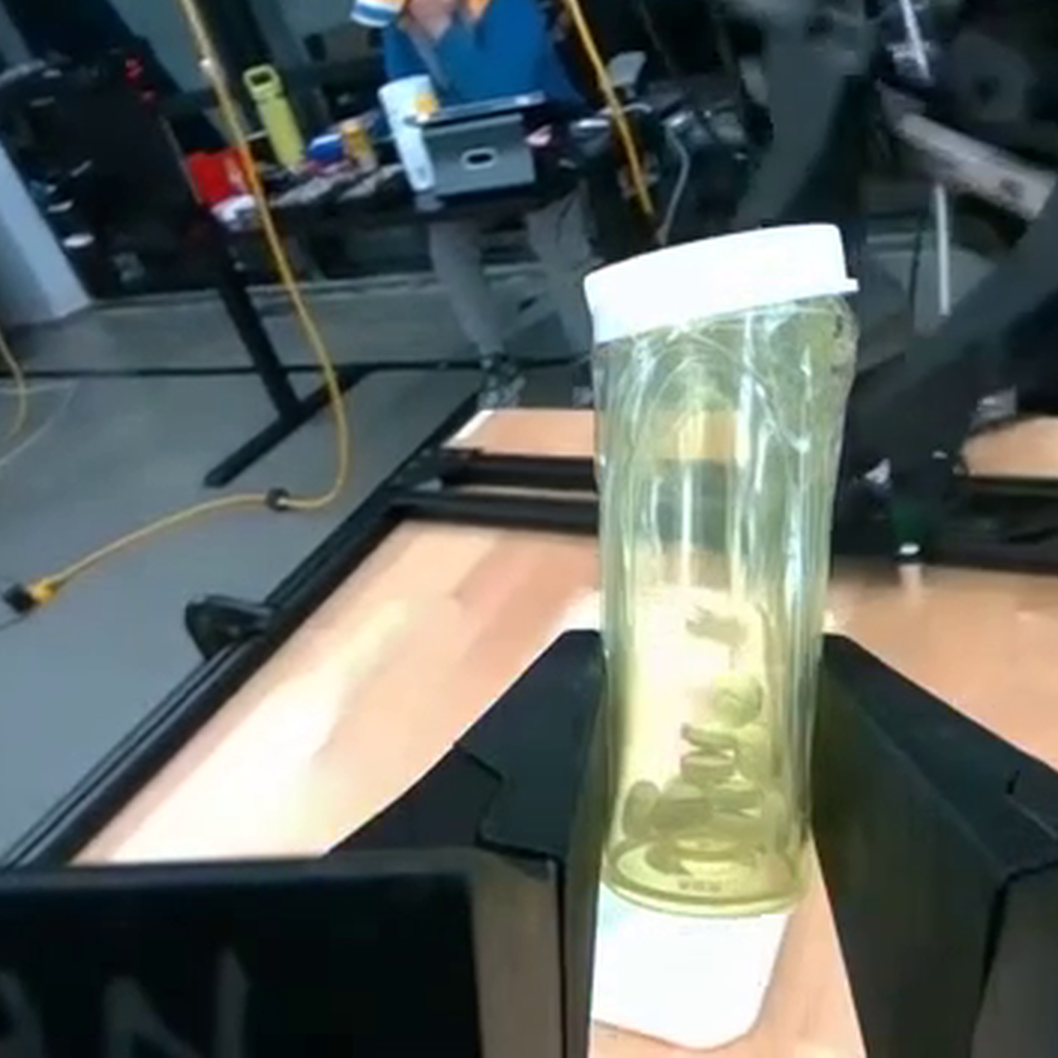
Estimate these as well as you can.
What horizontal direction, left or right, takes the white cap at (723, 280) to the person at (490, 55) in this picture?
left
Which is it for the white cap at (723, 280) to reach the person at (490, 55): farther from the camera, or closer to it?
farther
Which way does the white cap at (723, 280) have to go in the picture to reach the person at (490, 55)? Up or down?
up
